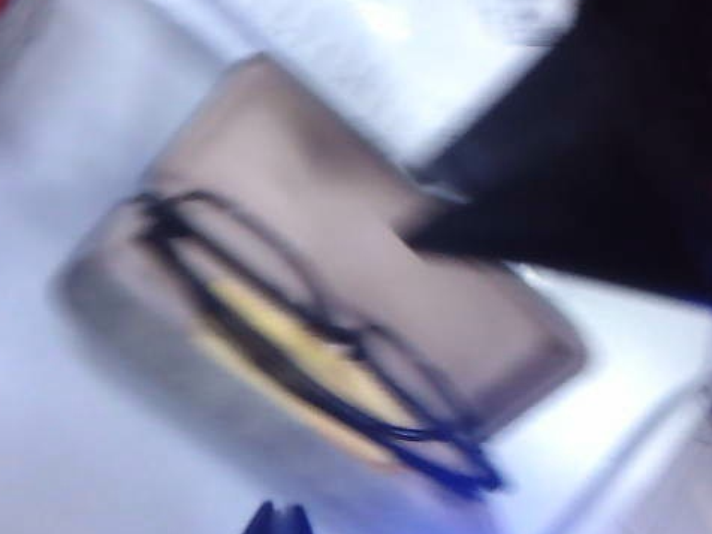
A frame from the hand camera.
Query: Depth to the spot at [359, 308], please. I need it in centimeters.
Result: 25 cm
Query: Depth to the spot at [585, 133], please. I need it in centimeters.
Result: 15 cm
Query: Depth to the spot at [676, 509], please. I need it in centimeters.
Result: 140 cm
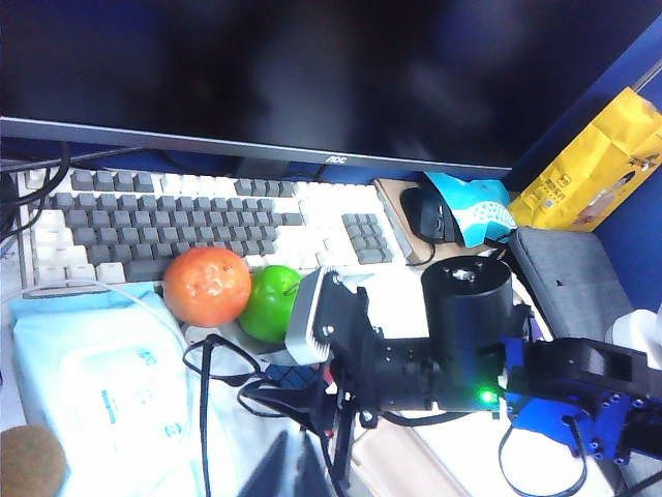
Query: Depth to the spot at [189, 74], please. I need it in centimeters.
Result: 33 cm
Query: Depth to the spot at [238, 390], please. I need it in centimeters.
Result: 46 cm
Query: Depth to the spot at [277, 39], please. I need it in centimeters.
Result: 33 cm
